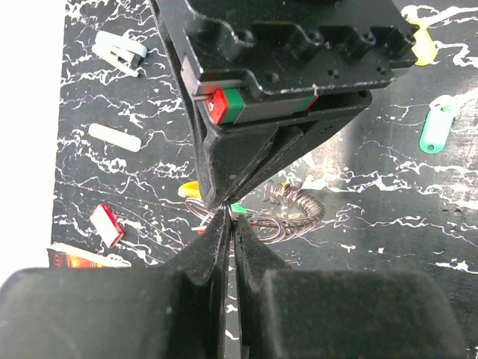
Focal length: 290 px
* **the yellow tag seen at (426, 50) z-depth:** 298 millimetres
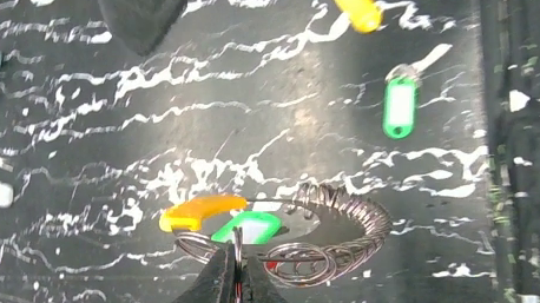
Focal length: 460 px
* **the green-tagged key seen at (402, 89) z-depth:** 370 millimetres
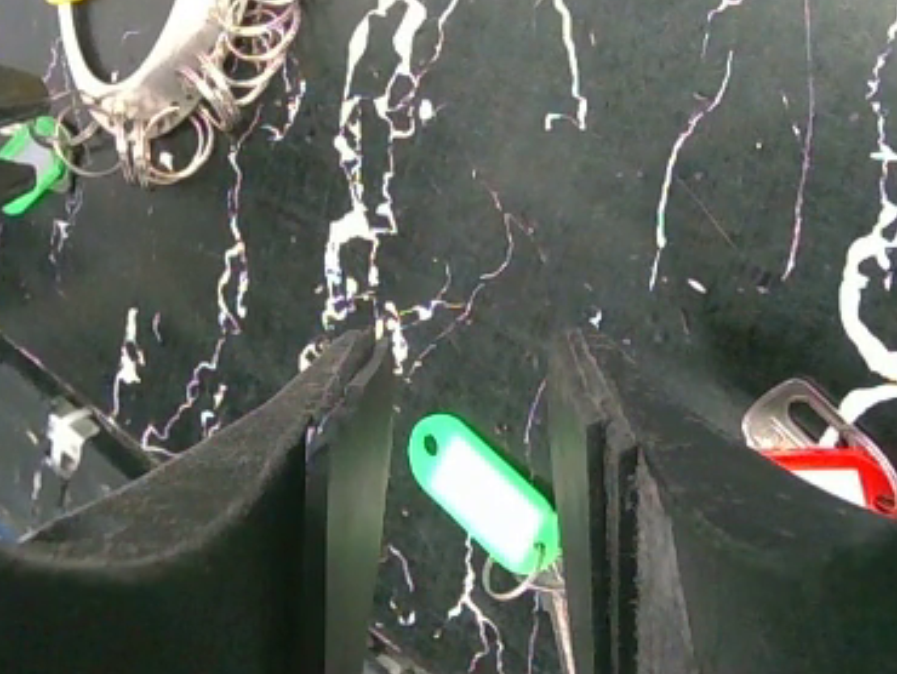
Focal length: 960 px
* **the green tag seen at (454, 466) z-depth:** 240 millimetres
